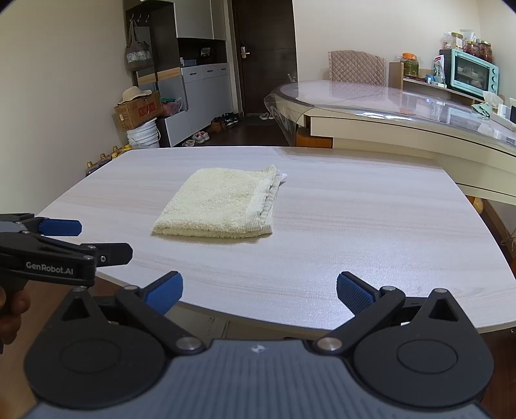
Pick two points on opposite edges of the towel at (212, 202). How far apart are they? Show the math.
Actual size ≈ 13.7 cm
Edge pixels: (166, 205), (274, 200)
Size in pixels = √((274 − 166)² + (205 − 200)²) = 108 px
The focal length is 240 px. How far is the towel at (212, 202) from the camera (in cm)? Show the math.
Depth = focal length × actual size ÷ size in pixels = 240 × 13.7 ÷ 108 = 30.4 cm
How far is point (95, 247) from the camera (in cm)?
14.6
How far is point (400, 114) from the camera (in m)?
0.370
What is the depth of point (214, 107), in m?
2.841
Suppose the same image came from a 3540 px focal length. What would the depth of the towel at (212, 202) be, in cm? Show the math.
Depth = focal length × actual size ÷ size in pixels = 3540 × 13.7 ÷ 108 = 449.1 cm
